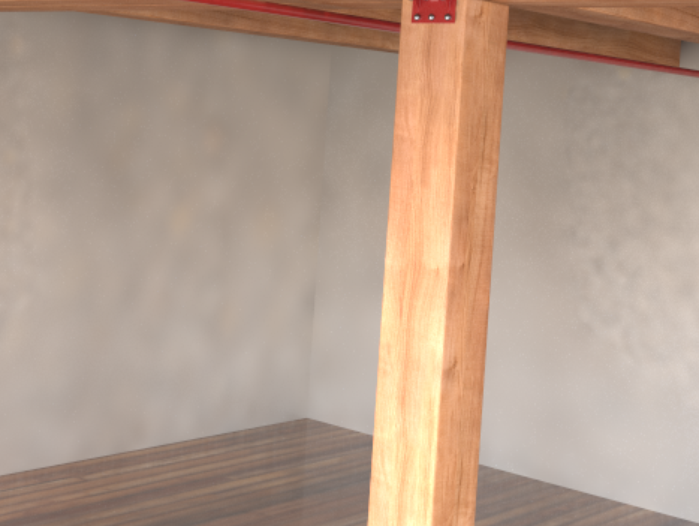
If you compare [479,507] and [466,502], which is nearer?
[466,502]

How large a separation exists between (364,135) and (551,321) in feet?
7.53

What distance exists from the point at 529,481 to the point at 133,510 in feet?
10.3

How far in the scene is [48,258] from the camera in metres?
9.32

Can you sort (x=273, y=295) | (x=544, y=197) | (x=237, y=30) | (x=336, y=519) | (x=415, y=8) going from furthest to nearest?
(x=273, y=295)
(x=544, y=197)
(x=336, y=519)
(x=237, y=30)
(x=415, y=8)

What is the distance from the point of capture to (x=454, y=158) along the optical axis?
4.84 metres

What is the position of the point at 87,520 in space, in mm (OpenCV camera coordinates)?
(-1645, 1604, 8435)

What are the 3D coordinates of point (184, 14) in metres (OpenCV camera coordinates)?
(-0.97, -1.46, 7.67)

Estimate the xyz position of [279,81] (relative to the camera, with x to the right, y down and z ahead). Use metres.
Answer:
(-0.58, -1.51, 10.95)

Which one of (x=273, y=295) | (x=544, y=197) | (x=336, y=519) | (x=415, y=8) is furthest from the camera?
(x=273, y=295)

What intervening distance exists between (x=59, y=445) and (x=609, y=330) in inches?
160

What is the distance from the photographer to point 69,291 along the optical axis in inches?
374

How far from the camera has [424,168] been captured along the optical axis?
16.2 ft

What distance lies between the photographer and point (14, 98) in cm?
889

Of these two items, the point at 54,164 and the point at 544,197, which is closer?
the point at 54,164

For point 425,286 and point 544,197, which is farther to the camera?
point 544,197

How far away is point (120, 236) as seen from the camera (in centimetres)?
980

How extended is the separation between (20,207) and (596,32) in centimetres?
404

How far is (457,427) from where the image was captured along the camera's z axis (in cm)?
504

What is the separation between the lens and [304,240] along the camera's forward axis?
1145 centimetres

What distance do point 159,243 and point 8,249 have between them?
4.64 feet

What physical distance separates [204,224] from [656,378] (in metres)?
3.58

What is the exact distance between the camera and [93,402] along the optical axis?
386 inches
